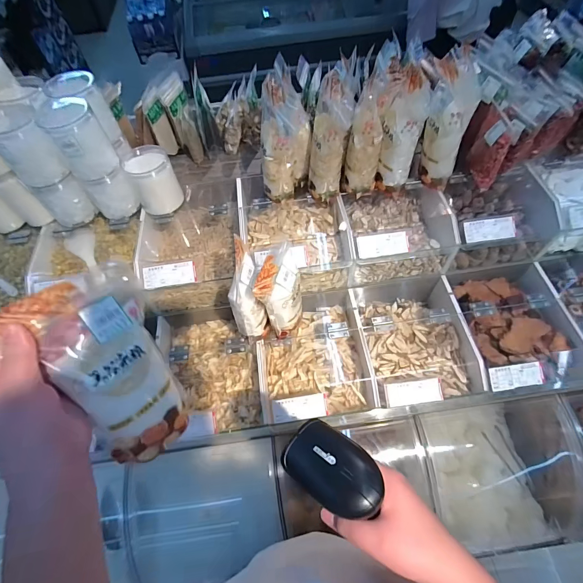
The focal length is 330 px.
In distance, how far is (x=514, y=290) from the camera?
70.3 centimetres

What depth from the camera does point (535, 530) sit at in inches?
29.97

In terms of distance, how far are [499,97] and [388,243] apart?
1.076 ft

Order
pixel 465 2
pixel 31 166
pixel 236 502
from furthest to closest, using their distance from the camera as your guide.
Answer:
1. pixel 465 2
2. pixel 236 502
3. pixel 31 166

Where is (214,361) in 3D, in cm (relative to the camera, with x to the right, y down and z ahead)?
(-15.6, 14.2, 67.8)

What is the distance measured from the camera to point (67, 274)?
2.173 ft

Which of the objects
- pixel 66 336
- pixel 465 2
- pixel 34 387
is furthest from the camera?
pixel 465 2

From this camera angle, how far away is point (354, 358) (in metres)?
0.673

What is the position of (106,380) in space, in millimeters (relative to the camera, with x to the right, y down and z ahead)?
(-172, 82, 310)

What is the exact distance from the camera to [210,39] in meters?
2.042

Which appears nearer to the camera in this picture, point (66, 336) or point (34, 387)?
point (34, 387)

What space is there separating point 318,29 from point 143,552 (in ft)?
9.078

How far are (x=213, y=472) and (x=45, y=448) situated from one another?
602mm

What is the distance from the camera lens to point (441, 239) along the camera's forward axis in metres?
0.658

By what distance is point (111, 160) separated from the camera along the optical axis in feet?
1.958

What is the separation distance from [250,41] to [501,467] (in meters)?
2.521

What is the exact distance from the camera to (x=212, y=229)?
76.5 centimetres

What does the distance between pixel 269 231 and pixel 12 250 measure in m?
0.525

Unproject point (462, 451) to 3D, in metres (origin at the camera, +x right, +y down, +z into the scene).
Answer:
(0.424, 0.396, 0.830)

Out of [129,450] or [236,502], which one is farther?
[236,502]

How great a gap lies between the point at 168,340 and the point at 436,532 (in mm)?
562

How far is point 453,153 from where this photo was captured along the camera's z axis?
597 mm

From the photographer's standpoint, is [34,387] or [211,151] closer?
[34,387]
